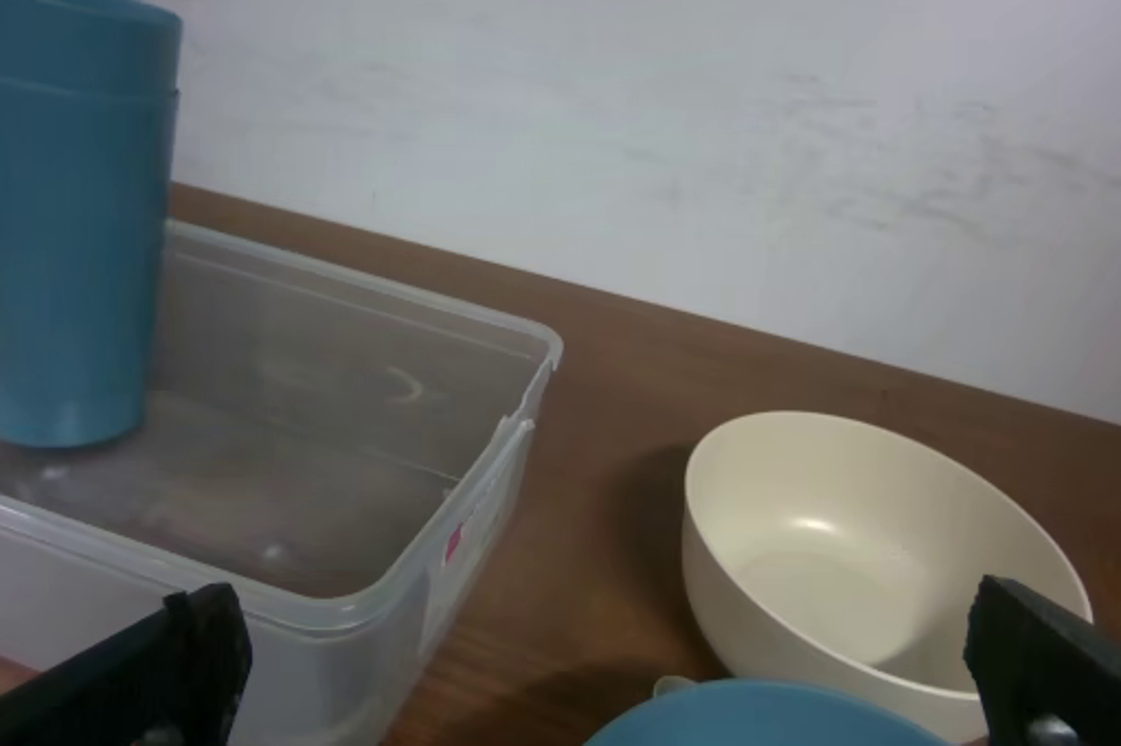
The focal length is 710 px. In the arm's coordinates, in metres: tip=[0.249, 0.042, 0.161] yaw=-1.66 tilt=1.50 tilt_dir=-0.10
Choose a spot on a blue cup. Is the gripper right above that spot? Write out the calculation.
Blue cup: at (55, 233)
Going straight down, the gripper lands: below the image
Offset right in the image: about -0.209 m
Offset up in the image: about 0.204 m
Image right, in the arm's axes = (cos(yaw), sin(yaw)) = (cos(-1.66), sin(-1.66)) = (-0.089, -0.996)
Image up, in the arm's axes = (-sin(yaw), cos(yaw)) = (0.996, -0.089)
Move = offset right * image right + offset up * image up = -0.209 * (-0.089, -0.996) + 0.204 * (0.996, -0.089) = (0.222, 0.190) m
Goal = tip + move = (0.249, 0.042) + (0.222, 0.190) = (0.471, 0.232) m
Distance to move = sqrt(0.222^2 + 0.190^2) = 0.292 m
Lined up (within 0.02 m)? 0.292 >= 0.02, so no
